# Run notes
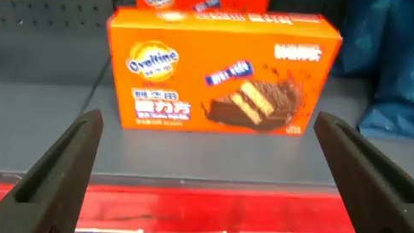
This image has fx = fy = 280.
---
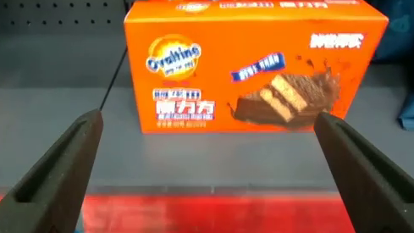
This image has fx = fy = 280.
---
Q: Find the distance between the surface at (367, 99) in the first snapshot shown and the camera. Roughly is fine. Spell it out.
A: Thirty-six centimetres
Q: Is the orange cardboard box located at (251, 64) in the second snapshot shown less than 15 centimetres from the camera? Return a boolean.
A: False
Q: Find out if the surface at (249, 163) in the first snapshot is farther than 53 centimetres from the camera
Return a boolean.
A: False
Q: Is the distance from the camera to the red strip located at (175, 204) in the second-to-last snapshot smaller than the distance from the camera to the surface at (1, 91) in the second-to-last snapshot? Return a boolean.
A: True
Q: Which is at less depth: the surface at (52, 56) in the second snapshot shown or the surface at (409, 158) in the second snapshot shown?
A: The surface at (409, 158) in the second snapshot shown
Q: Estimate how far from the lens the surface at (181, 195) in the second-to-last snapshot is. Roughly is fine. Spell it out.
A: Twenty-two centimetres
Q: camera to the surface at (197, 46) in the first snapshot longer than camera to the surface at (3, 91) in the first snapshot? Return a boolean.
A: False
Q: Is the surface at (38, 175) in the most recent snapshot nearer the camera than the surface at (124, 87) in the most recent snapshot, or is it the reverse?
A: The surface at (38, 175) in the most recent snapshot
